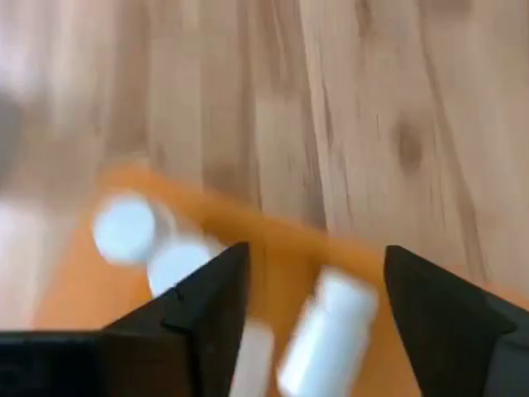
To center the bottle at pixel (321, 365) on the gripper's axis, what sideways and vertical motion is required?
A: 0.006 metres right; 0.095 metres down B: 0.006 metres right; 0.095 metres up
A
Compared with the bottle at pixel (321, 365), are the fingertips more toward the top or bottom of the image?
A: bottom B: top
B
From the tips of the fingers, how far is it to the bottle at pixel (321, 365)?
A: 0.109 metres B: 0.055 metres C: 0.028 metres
A
